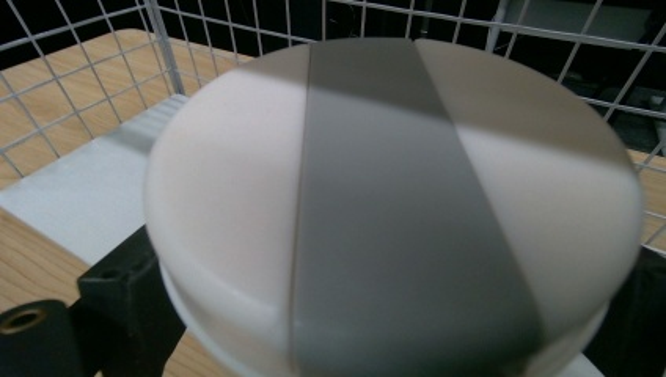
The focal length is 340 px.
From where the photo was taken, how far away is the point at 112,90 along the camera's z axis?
341mm

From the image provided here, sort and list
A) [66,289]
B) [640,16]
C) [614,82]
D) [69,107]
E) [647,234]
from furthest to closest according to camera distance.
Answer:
1. [614,82]
2. [640,16]
3. [69,107]
4. [647,234]
5. [66,289]

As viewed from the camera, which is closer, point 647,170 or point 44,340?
point 44,340

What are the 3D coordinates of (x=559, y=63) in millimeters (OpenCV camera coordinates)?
(1141, -625, 1698)

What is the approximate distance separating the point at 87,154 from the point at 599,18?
181.0 cm

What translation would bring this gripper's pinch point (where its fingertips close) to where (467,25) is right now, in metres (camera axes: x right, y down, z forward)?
(0.710, -0.871, 1.696)

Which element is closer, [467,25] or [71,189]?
[71,189]

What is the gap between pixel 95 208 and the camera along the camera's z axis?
8.05 inches

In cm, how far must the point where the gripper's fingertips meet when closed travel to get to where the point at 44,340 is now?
8.2

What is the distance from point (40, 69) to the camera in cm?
37.5

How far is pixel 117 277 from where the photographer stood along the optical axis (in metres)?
0.063

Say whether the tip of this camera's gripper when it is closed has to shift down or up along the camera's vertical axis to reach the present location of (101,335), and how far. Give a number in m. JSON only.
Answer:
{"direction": "down", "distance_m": 0.022}

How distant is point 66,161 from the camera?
236 mm

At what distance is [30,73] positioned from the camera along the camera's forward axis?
371 millimetres

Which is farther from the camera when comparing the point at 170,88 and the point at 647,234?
the point at 170,88

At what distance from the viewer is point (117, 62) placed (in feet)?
1.275

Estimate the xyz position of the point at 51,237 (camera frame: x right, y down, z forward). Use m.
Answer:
(-0.156, 0.028, 0.188)

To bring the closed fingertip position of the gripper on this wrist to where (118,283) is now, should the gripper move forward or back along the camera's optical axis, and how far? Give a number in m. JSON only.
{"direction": "back", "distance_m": 0.050}

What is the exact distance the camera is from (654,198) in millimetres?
228

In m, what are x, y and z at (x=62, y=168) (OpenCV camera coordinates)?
(-0.184, -0.013, 0.231)

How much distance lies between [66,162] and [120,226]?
86 millimetres

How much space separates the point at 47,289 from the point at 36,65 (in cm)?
33.4

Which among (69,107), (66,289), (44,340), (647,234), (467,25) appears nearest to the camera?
(44,340)

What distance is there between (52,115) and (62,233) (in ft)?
0.595

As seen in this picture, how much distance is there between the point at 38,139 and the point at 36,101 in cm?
7.4

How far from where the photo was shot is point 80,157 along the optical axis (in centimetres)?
23.9

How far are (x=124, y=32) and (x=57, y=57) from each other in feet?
0.300
